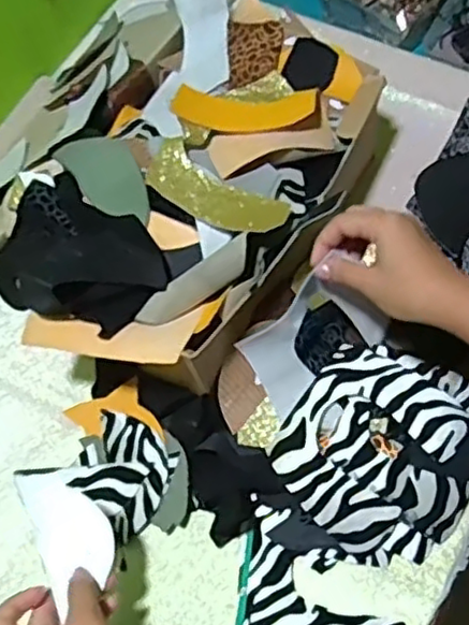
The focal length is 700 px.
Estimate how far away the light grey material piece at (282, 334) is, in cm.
56.2
